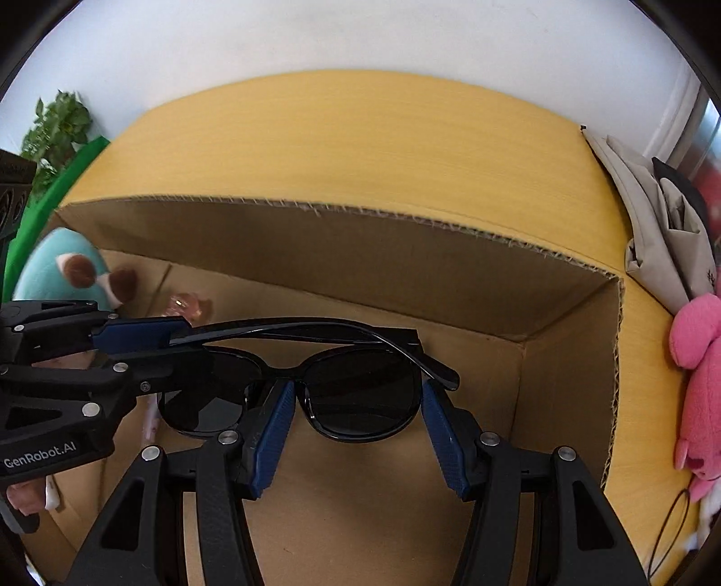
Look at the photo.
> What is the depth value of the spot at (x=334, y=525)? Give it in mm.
Approx. 116 mm
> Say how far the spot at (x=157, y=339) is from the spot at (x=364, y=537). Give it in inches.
Approx. 6.0 in
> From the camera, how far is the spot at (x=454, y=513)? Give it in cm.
Approx. 11.5 cm
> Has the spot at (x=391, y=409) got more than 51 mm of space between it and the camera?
Yes
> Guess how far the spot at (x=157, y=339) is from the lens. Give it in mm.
Approx. 112 mm
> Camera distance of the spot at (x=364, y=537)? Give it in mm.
Approx. 112 mm
